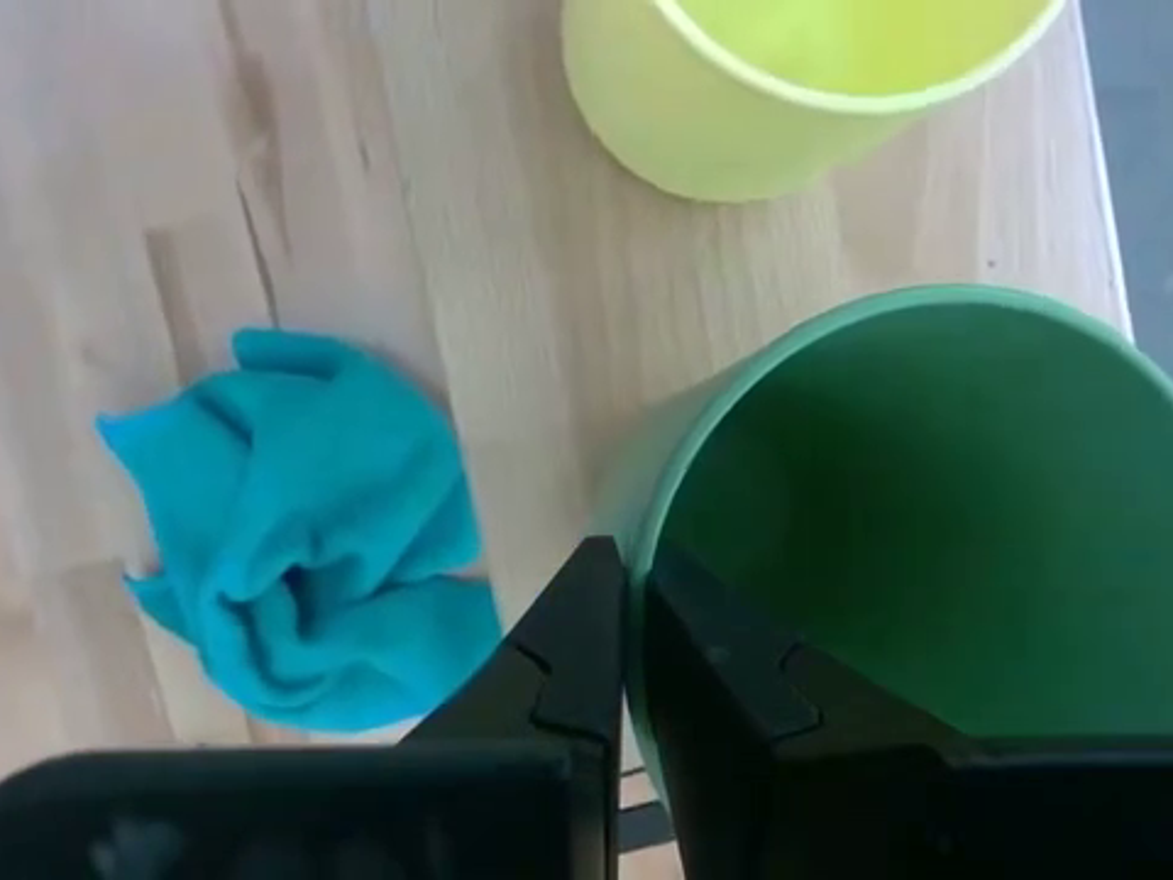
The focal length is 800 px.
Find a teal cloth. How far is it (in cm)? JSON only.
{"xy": [294, 460], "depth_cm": 29.6}
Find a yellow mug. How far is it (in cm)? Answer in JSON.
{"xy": [739, 94], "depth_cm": 13.1}
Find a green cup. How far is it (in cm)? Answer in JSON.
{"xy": [942, 477], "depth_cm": 15.0}
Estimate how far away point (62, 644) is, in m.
0.347
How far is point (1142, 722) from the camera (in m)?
0.111
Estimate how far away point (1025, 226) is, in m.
0.226
